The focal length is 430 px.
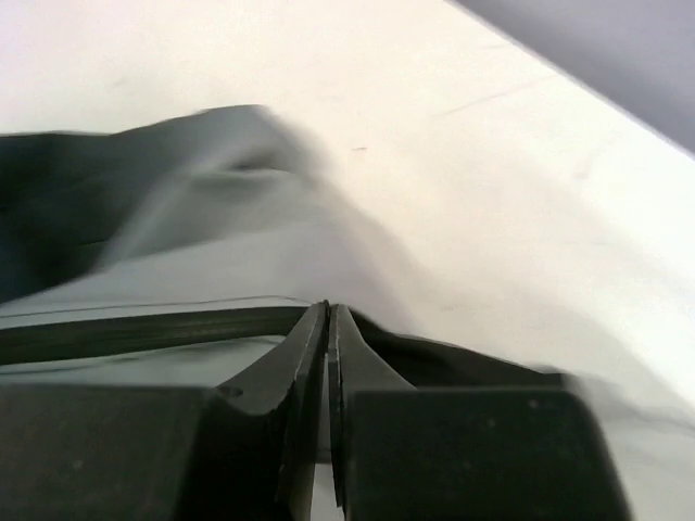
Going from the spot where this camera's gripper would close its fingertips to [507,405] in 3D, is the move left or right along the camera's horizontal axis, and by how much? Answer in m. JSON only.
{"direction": "right", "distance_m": 0.019}

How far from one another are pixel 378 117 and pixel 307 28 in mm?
129

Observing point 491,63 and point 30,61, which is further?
point 30,61

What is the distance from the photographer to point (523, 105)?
0.34 meters

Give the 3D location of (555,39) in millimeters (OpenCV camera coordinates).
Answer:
(176, -192, 356)

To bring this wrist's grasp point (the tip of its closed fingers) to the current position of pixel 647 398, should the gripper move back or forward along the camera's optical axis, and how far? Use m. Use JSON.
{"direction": "forward", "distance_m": 0.084}

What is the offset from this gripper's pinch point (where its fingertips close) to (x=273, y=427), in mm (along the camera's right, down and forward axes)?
(-4, 6, -89)

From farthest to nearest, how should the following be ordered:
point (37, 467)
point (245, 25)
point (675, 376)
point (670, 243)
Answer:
point (245, 25) → point (670, 243) → point (675, 376) → point (37, 467)

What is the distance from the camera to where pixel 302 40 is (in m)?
0.40

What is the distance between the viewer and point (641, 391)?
0.774 ft

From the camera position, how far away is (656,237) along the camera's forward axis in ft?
0.95

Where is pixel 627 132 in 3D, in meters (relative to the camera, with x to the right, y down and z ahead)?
(0.213, -0.102, 0.321)

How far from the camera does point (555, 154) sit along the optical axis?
0.33m

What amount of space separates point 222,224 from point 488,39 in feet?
0.94

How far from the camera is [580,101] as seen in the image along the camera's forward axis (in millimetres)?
335

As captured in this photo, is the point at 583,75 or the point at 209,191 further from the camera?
the point at 583,75

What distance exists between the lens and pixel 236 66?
0.41 m

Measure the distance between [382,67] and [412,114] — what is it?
0.06 meters

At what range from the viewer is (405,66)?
37.3 cm

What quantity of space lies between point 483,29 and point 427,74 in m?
0.07

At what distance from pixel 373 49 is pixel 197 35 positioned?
0.19m

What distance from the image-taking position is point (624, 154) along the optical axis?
316 millimetres

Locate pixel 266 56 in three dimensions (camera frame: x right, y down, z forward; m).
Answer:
(-0.078, -0.201, 0.405)

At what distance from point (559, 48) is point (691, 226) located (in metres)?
0.18

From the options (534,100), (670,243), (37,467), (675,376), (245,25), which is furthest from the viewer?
(245,25)

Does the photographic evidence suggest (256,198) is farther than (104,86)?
No

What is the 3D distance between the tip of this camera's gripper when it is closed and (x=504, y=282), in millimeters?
155
